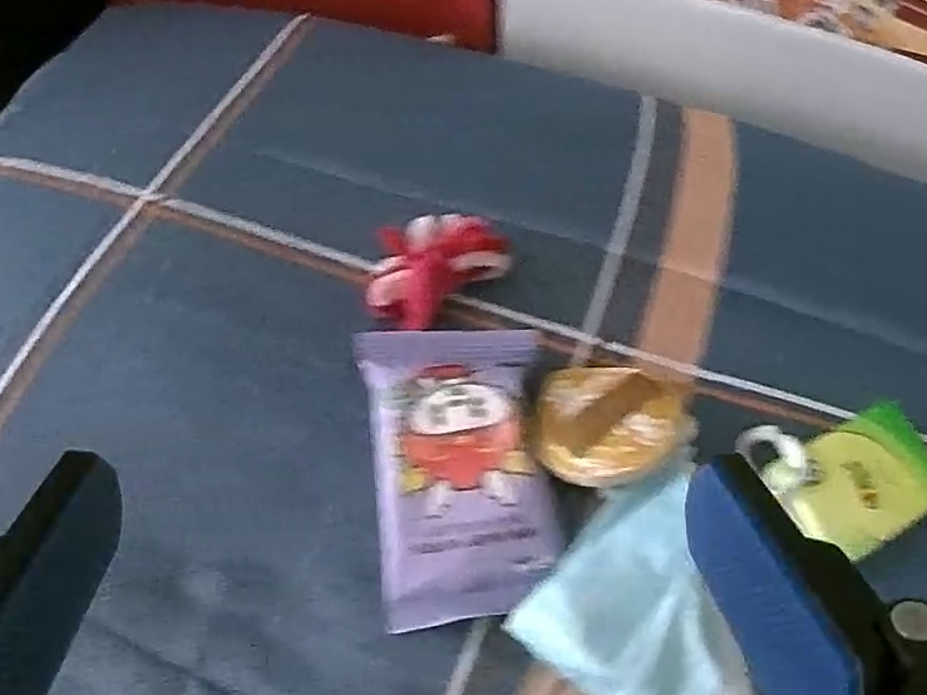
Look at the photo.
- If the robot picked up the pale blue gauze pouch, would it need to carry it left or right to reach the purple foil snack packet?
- Left.
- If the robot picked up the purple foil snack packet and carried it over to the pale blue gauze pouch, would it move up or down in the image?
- Down.
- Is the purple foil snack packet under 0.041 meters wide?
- No.
